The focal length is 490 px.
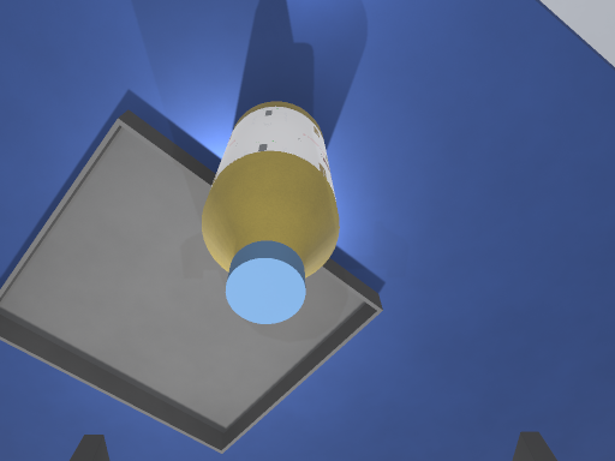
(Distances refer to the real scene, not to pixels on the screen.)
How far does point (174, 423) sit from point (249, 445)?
8.4 centimetres

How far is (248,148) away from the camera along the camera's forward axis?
0.238 m

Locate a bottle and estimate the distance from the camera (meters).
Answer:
(272, 211), 0.200 meters

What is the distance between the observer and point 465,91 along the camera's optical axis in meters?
0.320

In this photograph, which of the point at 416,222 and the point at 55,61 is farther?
the point at 416,222

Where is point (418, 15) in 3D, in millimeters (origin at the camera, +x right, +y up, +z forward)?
(68, 132, 298)

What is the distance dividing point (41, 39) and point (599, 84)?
0.357 metres

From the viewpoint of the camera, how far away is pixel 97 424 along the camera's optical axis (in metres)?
0.452

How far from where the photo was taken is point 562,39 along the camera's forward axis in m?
0.307

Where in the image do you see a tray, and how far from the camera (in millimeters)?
[163, 298], 385 millimeters

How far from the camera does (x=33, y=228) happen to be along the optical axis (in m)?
0.357

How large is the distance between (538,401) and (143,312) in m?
0.366

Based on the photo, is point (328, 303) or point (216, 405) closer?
point (328, 303)

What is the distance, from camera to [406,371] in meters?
0.433

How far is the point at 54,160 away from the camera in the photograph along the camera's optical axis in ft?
1.094

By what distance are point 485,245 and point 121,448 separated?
38.4 cm

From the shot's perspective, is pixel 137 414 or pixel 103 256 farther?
pixel 137 414

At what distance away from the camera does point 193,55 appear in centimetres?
30.5

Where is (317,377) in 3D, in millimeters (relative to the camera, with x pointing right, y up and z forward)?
(9, -131, 433)
